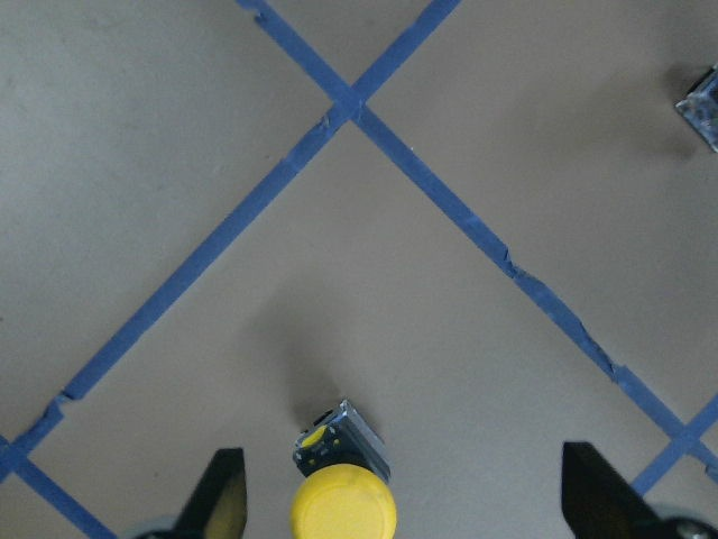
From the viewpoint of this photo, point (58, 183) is 24.9 cm away.
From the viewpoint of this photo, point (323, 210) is 25.3 cm away.
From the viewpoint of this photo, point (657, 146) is 25.2 cm away.
